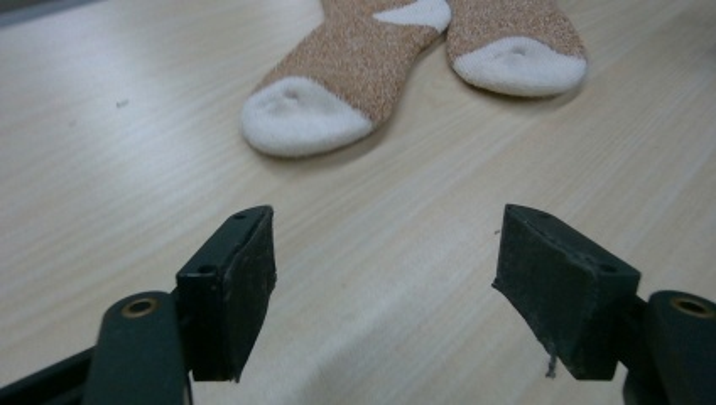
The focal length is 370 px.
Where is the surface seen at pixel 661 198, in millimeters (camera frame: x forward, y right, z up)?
(187, 156, 2)

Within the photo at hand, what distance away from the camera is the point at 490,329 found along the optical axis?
0.146 meters

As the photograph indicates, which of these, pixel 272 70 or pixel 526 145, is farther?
pixel 272 70

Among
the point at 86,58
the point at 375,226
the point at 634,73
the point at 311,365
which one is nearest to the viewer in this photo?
the point at 311,365

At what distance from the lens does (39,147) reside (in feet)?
0.766

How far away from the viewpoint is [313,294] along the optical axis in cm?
16.0

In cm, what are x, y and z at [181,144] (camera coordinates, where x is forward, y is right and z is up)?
(22.9, -11.1, 3.7)

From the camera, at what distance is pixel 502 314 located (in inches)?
5.91

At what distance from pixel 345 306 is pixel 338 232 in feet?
0.128

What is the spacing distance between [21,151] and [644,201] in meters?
0.366

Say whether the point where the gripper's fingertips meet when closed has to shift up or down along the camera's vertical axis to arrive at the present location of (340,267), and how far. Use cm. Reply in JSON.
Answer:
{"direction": "down", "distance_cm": 2.2}

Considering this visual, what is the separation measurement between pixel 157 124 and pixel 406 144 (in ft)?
0.540

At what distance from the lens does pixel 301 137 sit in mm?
211

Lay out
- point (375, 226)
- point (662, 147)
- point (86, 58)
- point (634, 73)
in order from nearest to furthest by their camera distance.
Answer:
point (375, 226) < point (662, 147) < point (634, 73) < point (86, 58)

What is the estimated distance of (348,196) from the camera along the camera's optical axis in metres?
0.195

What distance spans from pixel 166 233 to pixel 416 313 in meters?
0.129

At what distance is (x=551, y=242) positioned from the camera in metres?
0.079

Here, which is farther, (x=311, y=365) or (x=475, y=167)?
(x=475, y=167)

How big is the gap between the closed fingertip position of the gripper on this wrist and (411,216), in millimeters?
73

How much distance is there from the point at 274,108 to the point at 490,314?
0.535 ft

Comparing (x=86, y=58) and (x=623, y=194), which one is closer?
(x=623, y=194)

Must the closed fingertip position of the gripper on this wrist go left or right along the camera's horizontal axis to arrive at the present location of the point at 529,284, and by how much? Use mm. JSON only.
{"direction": "right", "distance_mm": 31}

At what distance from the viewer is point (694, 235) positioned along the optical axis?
0.564 feet

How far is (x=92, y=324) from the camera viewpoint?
15.6cm

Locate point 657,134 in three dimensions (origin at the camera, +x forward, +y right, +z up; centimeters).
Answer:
(21.9, 18.1, 4.1)

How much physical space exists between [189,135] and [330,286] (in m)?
0.143

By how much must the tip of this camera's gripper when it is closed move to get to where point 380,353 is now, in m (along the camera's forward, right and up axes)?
(0.029, -0.001, -0.051)
